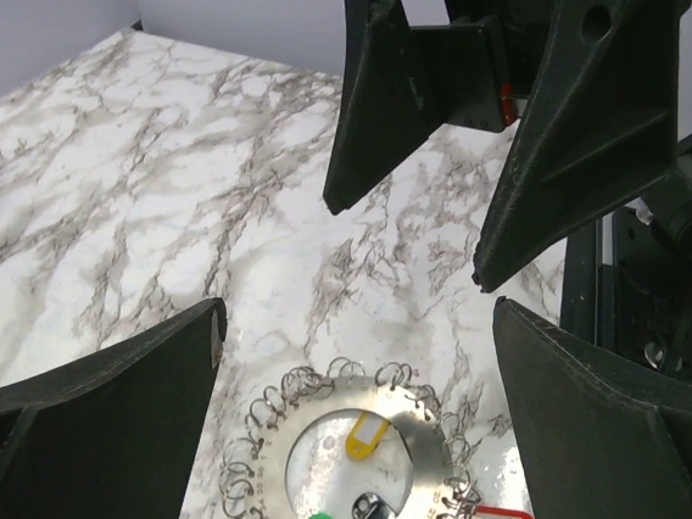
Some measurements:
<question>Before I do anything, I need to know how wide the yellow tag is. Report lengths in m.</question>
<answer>0.02</answer>
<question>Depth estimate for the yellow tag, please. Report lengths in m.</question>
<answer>0.34</answer>
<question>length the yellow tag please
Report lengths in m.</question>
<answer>0.03</answer>
